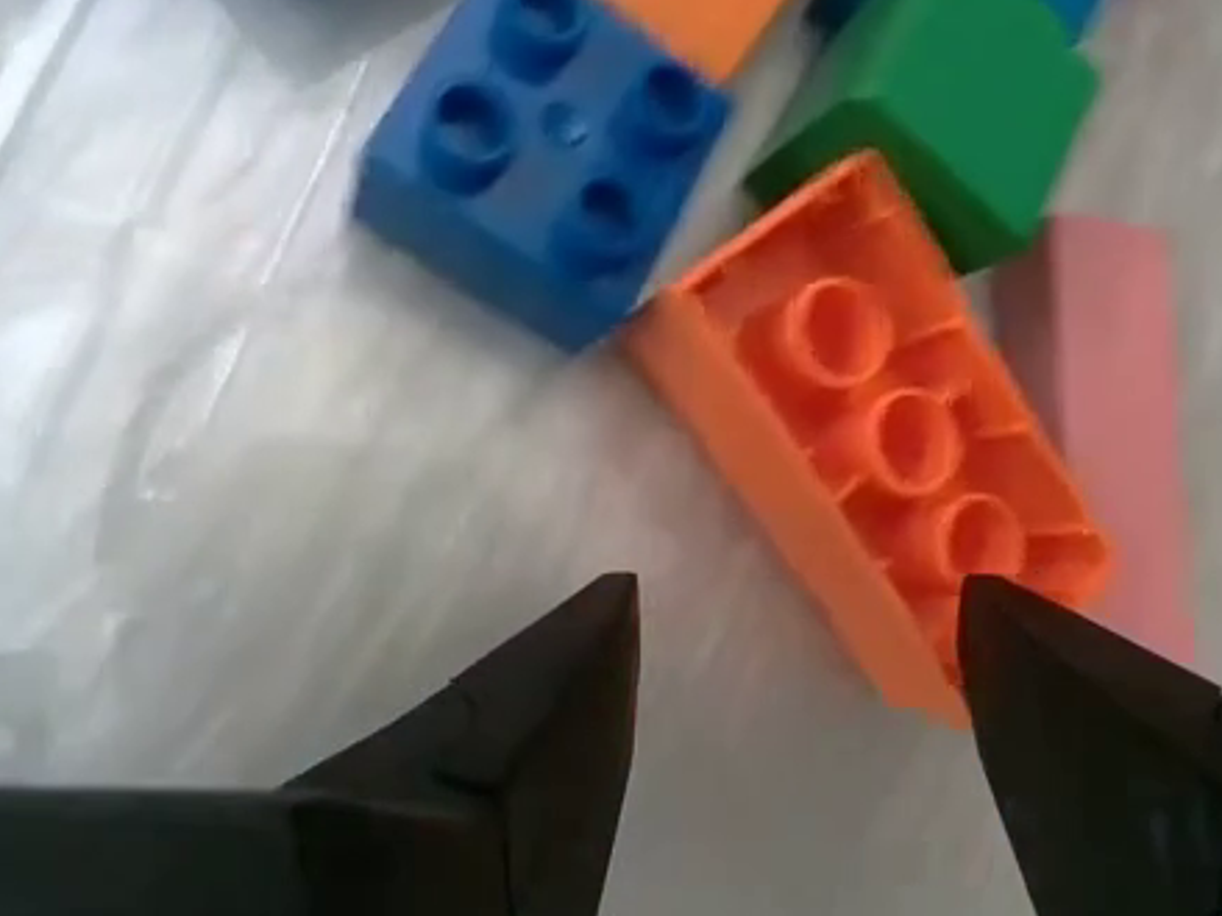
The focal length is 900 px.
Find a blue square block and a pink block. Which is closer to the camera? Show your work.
Blue square block: at (538, 104), depth ~ 9.8 cm
Pink block: at (1100, 368), depth ~ 13.5 cm
Compare the depths: 9.8 < 13.5
Closer to the camera: blue square block
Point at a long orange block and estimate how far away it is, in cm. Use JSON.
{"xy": [892, 463], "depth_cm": 11.2}
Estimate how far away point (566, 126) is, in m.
0.10
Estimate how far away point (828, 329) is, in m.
0.11
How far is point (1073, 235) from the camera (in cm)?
13.5
